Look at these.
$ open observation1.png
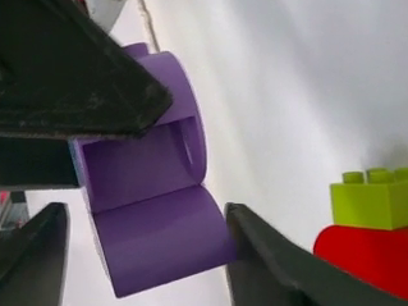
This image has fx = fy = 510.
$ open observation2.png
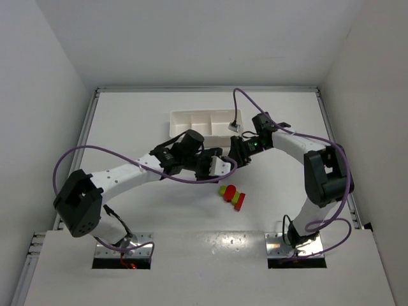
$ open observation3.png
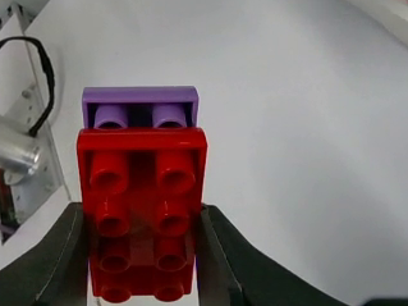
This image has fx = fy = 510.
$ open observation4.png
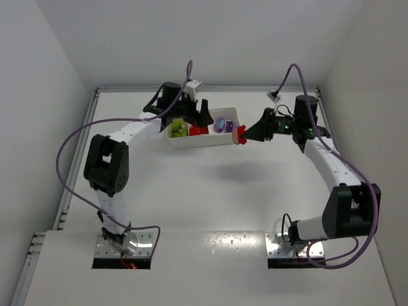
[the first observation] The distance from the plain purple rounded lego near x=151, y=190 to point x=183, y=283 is 30.1 centimeters.
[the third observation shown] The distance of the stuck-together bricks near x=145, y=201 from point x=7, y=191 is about 57.9 centimeters.
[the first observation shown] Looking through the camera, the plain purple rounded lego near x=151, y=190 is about 13.1 centimeters away.
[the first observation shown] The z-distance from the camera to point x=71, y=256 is 65.0 centimeters.
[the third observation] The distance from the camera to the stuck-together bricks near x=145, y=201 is 13.4 centimeters.
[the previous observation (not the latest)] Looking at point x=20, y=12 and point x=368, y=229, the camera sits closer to point x=368, y=229.
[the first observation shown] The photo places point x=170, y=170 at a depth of 13.2 centimeters.
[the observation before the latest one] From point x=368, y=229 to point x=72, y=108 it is 41.3 centimeters.
